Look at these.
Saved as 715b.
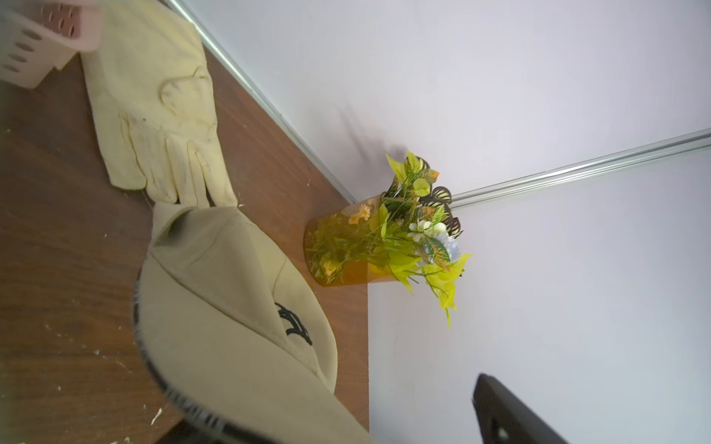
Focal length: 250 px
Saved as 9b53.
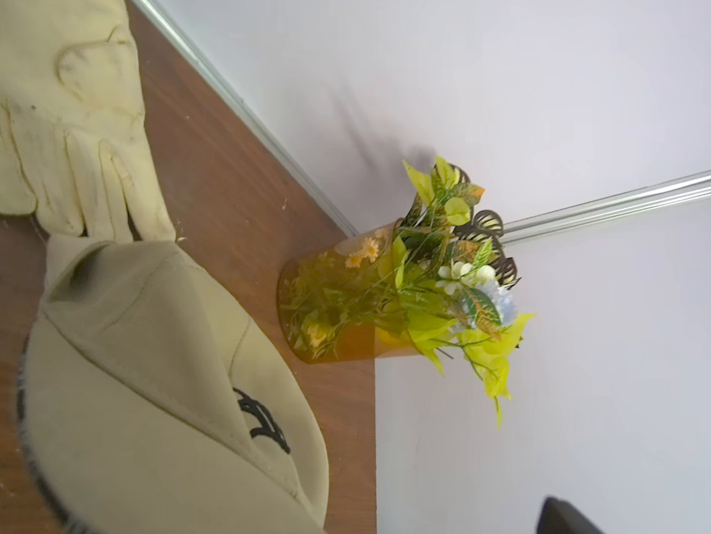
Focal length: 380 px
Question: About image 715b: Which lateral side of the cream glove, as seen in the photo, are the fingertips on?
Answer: right

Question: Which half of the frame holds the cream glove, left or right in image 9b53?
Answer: left

